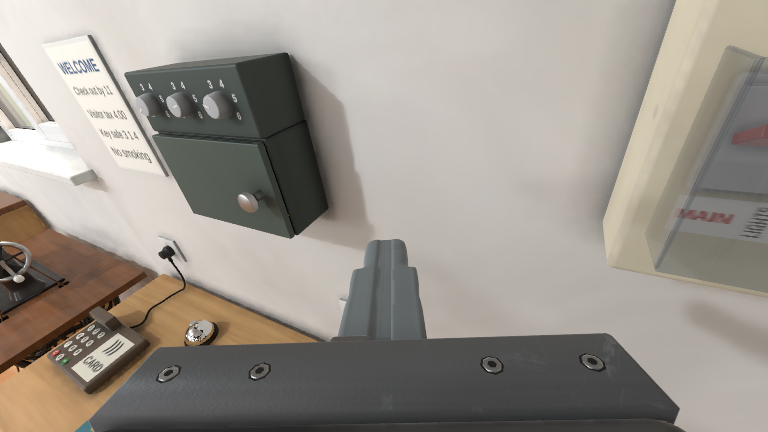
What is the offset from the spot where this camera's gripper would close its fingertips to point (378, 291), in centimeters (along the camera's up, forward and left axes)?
(-0.7, -4.7, 0.4)

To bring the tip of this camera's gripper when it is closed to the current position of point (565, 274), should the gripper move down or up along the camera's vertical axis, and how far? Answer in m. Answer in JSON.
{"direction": "down", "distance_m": 0.050}

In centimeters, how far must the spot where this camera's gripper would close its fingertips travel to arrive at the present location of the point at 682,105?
20.6

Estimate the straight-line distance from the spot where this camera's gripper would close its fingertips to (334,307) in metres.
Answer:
0.567

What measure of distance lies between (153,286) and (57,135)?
63.6cm

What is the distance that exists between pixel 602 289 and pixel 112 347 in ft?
3.646

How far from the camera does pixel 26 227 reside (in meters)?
1.570

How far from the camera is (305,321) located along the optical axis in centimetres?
79.9

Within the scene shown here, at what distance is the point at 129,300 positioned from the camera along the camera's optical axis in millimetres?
1001

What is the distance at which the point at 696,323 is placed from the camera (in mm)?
332

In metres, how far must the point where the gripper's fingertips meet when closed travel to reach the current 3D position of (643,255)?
0.226

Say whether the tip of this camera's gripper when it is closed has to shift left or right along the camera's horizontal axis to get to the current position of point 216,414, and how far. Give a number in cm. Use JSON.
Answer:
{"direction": "left", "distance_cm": 3.4}

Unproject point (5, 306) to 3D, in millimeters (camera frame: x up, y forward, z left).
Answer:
(-316, 1062, 1320)

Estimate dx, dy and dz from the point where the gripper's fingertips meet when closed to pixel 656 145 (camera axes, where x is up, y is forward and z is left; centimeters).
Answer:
(6.9, 4.4, -18.3)

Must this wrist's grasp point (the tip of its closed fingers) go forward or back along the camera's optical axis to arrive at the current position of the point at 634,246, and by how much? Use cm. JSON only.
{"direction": "forward", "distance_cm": 8.4}

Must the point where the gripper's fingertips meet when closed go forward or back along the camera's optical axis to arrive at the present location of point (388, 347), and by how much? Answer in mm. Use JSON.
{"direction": "back", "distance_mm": 91}

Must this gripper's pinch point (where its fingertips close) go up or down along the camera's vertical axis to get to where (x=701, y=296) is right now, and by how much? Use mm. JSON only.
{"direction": "down", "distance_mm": 62}

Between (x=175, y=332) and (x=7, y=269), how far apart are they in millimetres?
680

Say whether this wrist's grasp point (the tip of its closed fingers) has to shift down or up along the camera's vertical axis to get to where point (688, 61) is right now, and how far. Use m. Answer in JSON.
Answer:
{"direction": "up", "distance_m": 0.112}

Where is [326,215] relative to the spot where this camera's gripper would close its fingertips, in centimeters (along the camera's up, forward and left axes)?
(2.2, 36.2, 10.1)
